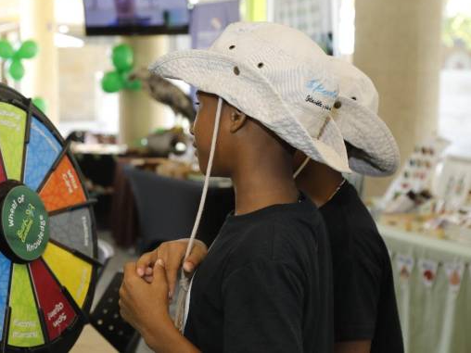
**distance camera the wide-brim bucket hat at (268, 83)**
It's roughly 2.0 m from the lens.

**For this image, determine the depth of the lanyard cord at (197, 220).**
I'd say 2.1 m.

**Tell me how long the wide-brim bucket hat at (268, 83) is, end to end.**
Around 0.3 m long.

**Need the lanyard cord at (197, 220)'s length.**
Estimated 0.4 m.

